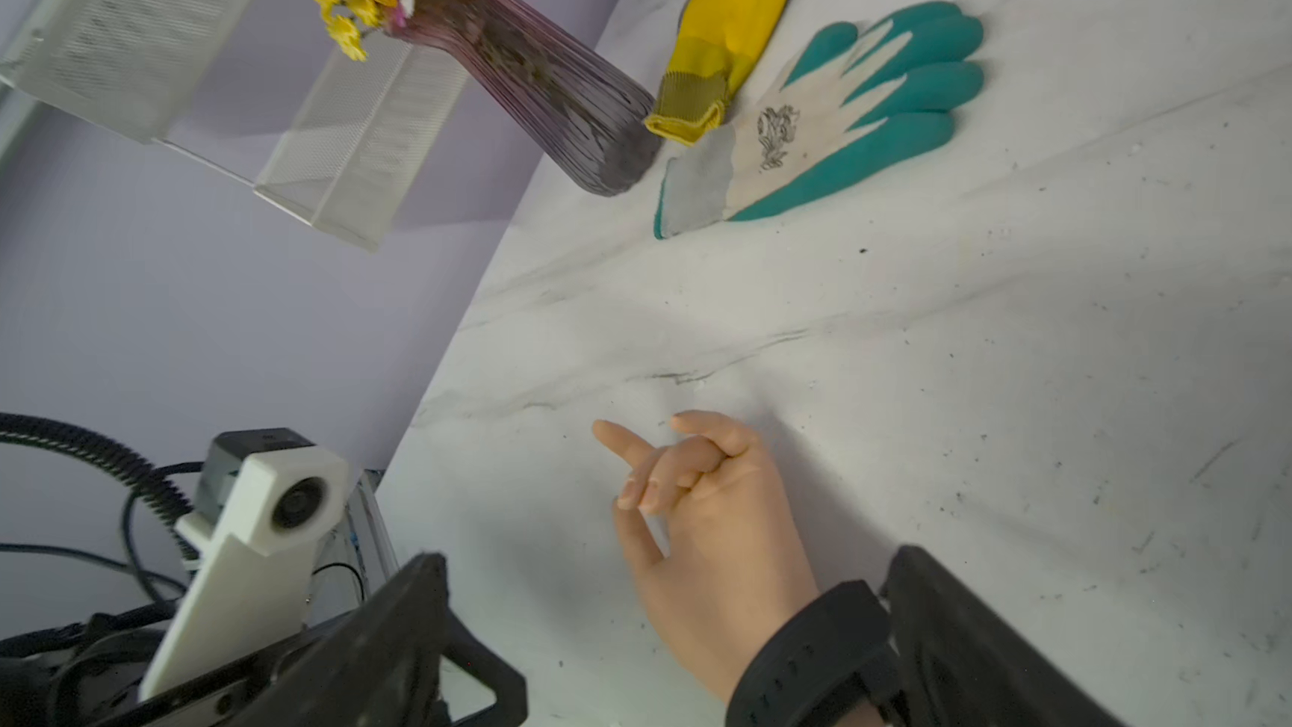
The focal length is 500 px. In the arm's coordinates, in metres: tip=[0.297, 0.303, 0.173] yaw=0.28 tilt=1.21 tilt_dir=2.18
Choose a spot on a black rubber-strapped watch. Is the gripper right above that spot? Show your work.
Black rubber-strapped watch: pixel (827, 663)
Spot straight below the gripper: (934, 632)
Offset right in the picture ≈ -0.015 m
Offset up in the picture ≈ -0.010 m
Picture right, in the arm's axes = (cos(yaw), sin(yaw)) = (cos(0.28), sin(0.28)) = (0.961, 0.276)
Picture up, in the arm's axes = (-sin(yaw), cos(yaw)) = (-0.276, 0.961)
Move = offset right × picture right + offset up × picture up = -0.015 × (0.961, 0.276) + (-0.010) × (-0.276, 0.961) = (-0.012, -0.014) m
New position = tip + move = (0.297, 0.303) + (-0.012, -0.014) = (0.285, 0.289) m
Length of the move = √((-0.012)² + (-0.014)²) = 0.018 m
Lined up (within 0.02 m)? 0.018 < 0.02, so yes
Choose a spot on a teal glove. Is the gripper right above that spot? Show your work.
Teal glove: pixel (852, 109)
Spot straight below the gripper: (934, 632)
Offset right in the picture ≈ 0.034 m, after correcting for the viewing angle (in raw pixels, the point is left of the landing spot)
Offset up in the picture ≈ 0.236 m
Picture right, in the arm's axes = (cos(yaw), sin(yaw)) = (cos(0.28), sin(0.28)) = (0.961, 0.276)
Picture up, in the arm's axes = (-sin(yaw), cos(yaw)) = (-0.276, 0.961)
Move = offset right × picture right + offset up × picture up = 0.034 × (0.961, 0.276) + 0.236 × (-0.276, 0.961) = (-0.032, 0.236) m
New position = tip + move = (0.297, 0.303) + (-0.032, 0.236) = (0.265, 0.539) m
Length of the move = √((-0.032)² + 0.236²) = 0.238 m
Lined up (within 0.02 m)? 0.238 ≥ 0.02, so no
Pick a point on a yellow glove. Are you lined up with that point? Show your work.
Yellow glove: pixel (738, 0)
Spot straight below the gripper: (934, 632)
Offset right in the picture ≈ -0.022 m
Offset up in the picture ≈ 0.423 m
Picture right, in the arm's axes = (cos(yaw), sin(yaw)) = (cos(0.28), sin(0.28)) = (0.961, 0.276)
Picture up, in the arm's axes = (-sin(yaw), cos(yaw)) = (-0.276, 0.961)
Move = offset right × picture right + offset up × picture up = -0.022 × (0.961, 0.276) + 0.423 × (-0.276, 0.961) = (-0.138, 0.400) m
New position = tip + move = (0.297, 0.303) + (-0.138, 0.400) = (0.159, 0.703) m
Length of the move = √((-0.138)² + 0.400²) = 0.423 m
Lined up (within 0.02 m)? 0.423 ≥ 0.02, so no
